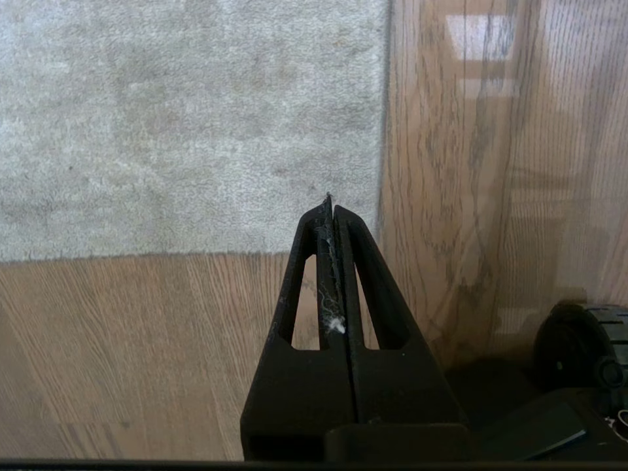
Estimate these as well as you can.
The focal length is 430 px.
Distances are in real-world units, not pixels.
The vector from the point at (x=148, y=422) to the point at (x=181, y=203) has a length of thirty-seven centimetres.
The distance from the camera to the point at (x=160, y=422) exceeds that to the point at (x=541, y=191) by fourteen centimetres.
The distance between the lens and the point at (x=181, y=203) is forty-seven centimetres.
